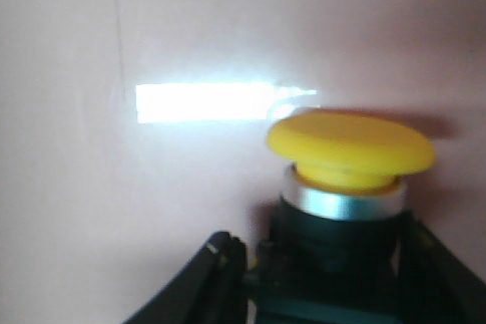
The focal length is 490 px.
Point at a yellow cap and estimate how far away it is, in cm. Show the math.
Position in the image: (344, 152)
Edges: (268, 143), (431, 163)
Span in the image = √((431 − 268)² + (163 − 143)²) = 164 px
True span ≈ 3.7 cm
Depth = focal length × true span ÷ span in the image = 490 × 3.7 ÷ 164 = 11.1 cm
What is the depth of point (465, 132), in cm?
13.5
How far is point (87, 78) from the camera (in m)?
0.140
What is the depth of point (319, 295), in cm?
10.2
